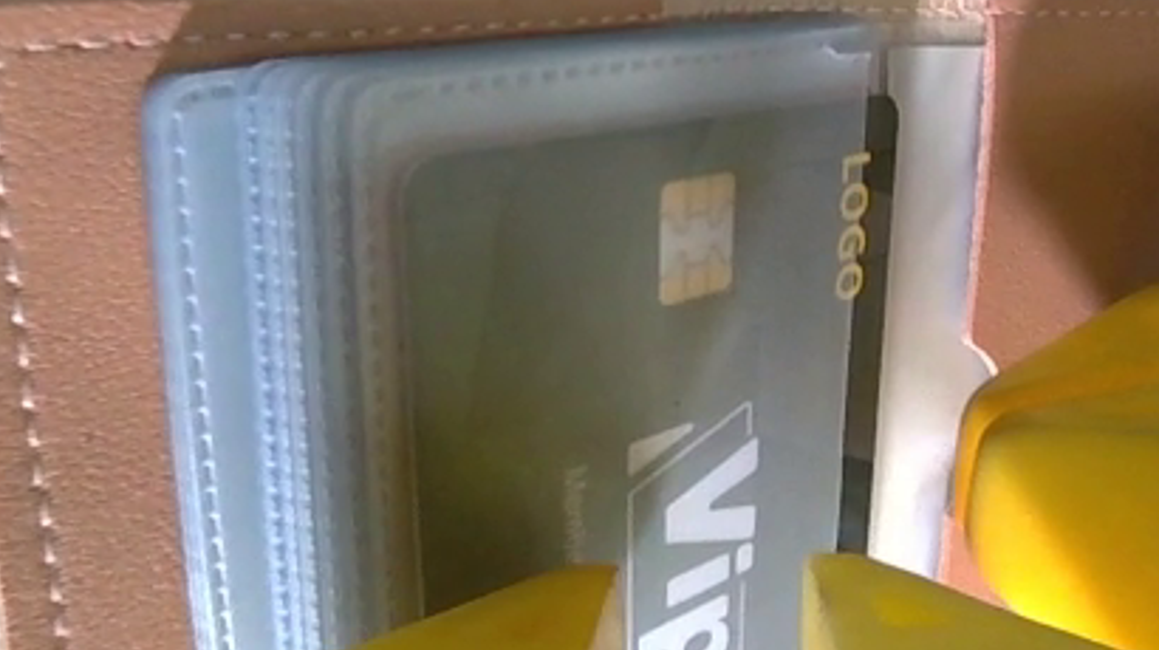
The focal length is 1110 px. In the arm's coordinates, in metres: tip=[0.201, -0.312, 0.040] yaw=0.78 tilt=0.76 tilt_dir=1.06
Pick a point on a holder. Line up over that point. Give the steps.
Holder: at (35, 380)
Where the gripper would land: (643, 567)
Offset right in the image ≈ -0.043 m
Offset up in the image ≈ 0.027 m
Image right, in the arm's axes = (cos(yaw), sin(yaw)) = (cos(0.78), sin(0.78)) = (0.711, 0.703)
Image up, in the arm's axes = (-sin(yaw), cos(yaw)) = (-0.703, 0.711)
Move = offset right × image right + offset up × image up = -0.043 × (0.711, 0.703) + 0.027 × (-0.703, 0.711) = (-0.050, -0.011) m
Target = tip + move = (0.201, -0.312) + (-0.050, -0.011) = (0.151, -0.323) m
Length of the move = √((-0.050)² + (-0.011)²) = 0.051 m
Lined up before the move (within 0.02 m)? 0.051 ≥ 0.02, so no
